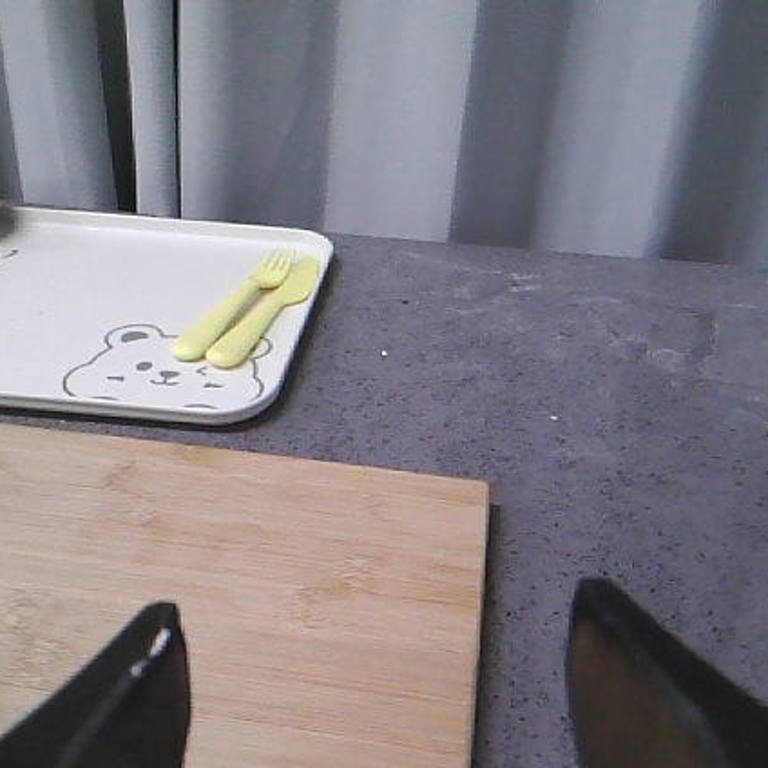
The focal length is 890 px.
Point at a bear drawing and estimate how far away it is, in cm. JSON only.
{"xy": [138, 370], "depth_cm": 52.5}
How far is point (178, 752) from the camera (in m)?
0.10
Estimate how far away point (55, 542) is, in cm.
38.0
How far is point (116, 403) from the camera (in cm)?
47.8
